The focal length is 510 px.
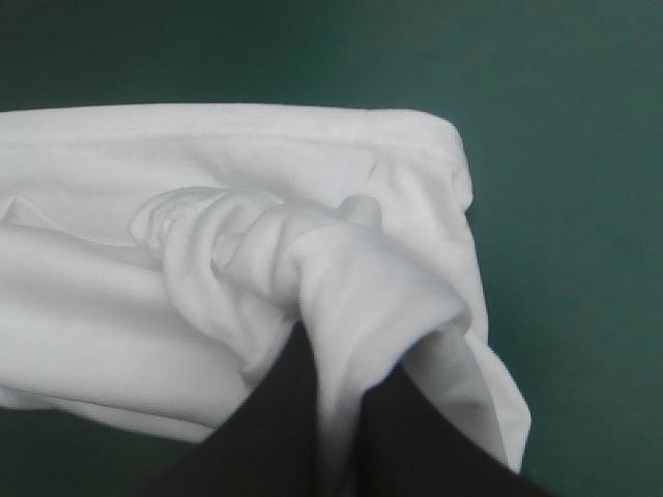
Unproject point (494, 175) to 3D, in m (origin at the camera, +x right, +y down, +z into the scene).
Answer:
(0.074, -0.022, 0.230)

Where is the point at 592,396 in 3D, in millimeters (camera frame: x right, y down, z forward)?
(108, 71, 213)

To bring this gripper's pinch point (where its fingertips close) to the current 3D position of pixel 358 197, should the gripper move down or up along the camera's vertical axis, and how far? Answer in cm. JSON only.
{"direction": "up", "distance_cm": 4.4}

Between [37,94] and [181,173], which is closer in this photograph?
[181,173]

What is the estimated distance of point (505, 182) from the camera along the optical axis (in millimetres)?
229

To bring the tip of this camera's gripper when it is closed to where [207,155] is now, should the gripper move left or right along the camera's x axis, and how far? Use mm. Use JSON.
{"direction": "left", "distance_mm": 57}

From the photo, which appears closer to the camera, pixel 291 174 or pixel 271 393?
pixel 271 393

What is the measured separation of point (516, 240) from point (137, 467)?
21.4cm

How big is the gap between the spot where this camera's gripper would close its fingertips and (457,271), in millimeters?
104

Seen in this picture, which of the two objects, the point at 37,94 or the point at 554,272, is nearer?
the point at 554,272

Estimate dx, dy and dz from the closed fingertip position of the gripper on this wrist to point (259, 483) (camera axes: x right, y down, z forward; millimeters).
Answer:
(-10, -2, -61)

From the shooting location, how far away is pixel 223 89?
26.7 cm

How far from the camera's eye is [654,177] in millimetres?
214

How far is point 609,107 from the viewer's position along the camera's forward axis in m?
0.220

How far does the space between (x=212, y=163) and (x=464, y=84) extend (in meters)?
0.121

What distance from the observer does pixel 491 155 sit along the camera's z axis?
0.231 metres

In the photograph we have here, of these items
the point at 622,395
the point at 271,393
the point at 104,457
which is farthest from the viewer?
the point at 104,457

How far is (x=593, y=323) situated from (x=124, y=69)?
0.264 meters

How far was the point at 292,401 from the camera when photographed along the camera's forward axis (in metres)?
0.084

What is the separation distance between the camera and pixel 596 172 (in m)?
0.220

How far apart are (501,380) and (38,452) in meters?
0.241

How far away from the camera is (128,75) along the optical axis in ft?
0.924

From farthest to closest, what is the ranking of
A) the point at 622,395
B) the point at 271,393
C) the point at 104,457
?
the point at 104,457
the point at 622,395
the point at 271,393

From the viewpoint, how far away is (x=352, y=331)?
10.2cm

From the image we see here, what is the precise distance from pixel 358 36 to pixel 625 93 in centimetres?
12.1

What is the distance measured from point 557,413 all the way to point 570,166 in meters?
0.105

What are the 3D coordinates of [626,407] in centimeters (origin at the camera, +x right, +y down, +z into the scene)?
(12.0, 7.4, 20.9)
